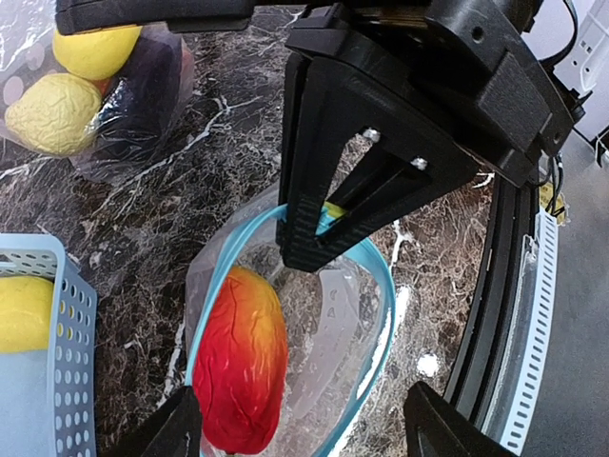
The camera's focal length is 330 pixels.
the basket @ (39,256) depth (from camera) (cm): 17.4
L/R of the basket @ (39,256) w.r.t. gripper: left
